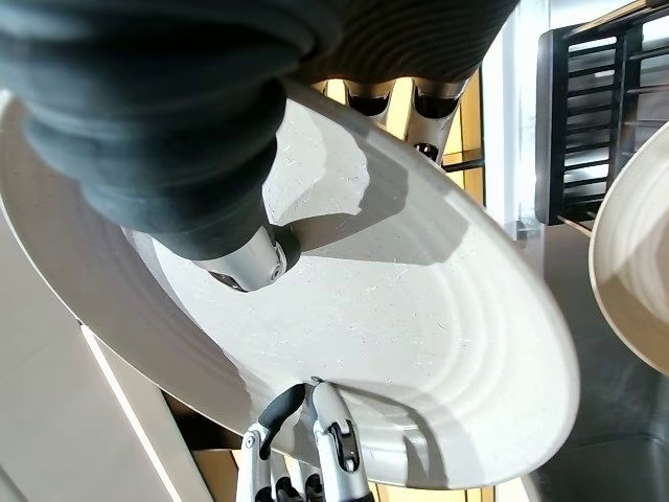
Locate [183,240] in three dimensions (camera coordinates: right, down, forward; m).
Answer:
(-0.030, -0.006, 0.073)

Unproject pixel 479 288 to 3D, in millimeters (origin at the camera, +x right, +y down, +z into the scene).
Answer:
(60, 8, 124)

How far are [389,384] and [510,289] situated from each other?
4.20 inches

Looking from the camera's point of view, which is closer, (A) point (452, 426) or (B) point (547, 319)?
(B) point (547, 319)

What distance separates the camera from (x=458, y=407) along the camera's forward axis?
0.172 metres

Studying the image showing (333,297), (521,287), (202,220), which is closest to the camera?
(202,220)

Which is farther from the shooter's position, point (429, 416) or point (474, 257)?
point (429, 416)

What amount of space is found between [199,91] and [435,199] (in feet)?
0.201

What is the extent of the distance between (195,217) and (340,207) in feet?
0.233

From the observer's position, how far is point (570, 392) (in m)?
0.112

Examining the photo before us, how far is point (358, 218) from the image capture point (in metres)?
0.128

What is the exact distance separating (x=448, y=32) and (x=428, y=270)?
0.083 metres

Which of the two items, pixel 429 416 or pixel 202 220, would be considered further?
pixel 429 416

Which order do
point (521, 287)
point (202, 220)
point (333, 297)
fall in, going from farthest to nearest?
point (333, 297)
point (521, 287)
point (202, 220)

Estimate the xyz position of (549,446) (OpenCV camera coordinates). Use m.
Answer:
(0.091, 0.070, 0.130)

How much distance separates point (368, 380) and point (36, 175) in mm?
198

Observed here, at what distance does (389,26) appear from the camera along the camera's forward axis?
6.8 cm

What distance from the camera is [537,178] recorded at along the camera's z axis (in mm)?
455

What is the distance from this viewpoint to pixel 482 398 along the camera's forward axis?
158mm

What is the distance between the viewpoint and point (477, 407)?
0.162 m

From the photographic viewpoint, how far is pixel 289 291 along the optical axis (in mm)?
172

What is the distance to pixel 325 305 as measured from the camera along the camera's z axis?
0.557 ft

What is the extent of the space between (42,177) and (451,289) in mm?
191
